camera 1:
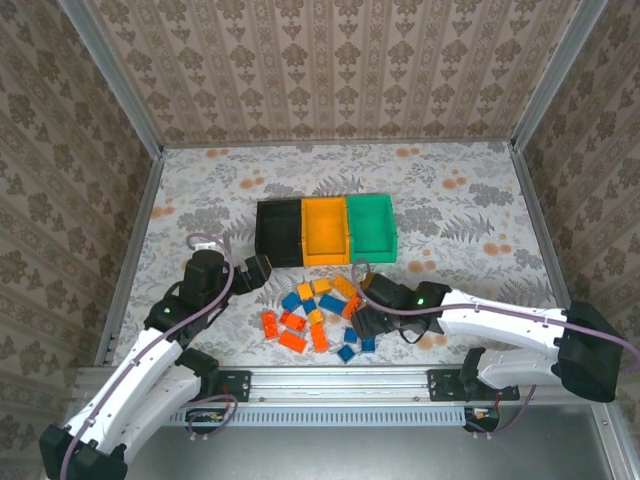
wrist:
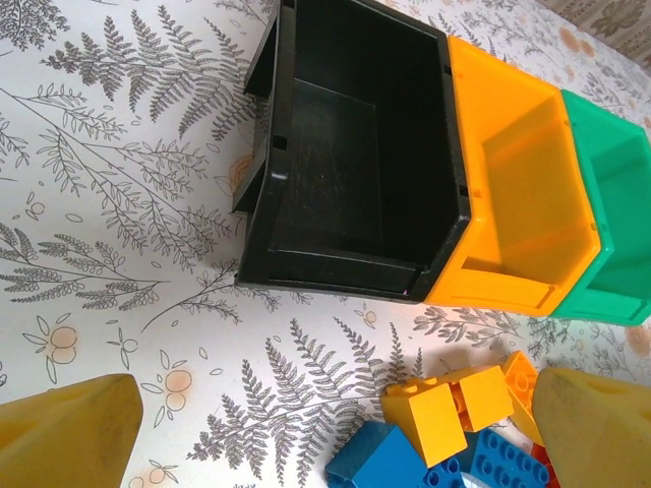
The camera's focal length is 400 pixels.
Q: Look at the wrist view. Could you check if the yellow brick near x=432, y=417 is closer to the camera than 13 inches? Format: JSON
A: {"result": true}
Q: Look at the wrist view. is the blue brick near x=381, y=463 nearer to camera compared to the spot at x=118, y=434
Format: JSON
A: {"result": false}
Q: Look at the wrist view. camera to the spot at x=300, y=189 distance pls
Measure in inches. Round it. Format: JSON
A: {"result_in": 11}
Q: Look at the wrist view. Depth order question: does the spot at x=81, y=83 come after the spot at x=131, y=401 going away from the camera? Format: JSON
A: {"result": true}
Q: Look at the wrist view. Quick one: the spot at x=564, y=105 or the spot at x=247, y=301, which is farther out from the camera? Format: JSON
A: {"result": "spot at x=564, y=105"}
